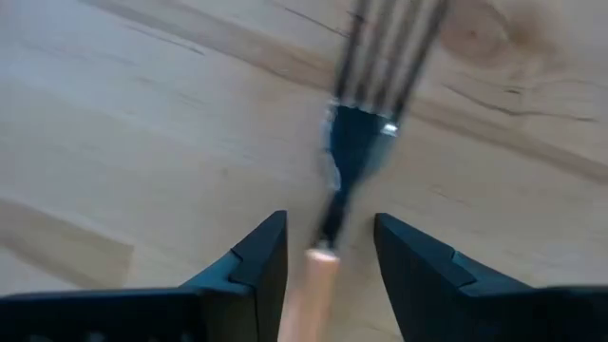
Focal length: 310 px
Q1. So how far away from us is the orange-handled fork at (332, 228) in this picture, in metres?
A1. 0.111 m

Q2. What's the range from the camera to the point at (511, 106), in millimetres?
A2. 96 mm

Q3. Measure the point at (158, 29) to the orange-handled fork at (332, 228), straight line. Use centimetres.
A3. 8.9 cm

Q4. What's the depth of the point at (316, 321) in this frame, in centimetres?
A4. 11.9 cm

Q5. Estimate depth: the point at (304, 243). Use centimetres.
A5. 11.5 cm

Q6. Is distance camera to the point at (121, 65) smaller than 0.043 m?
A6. no

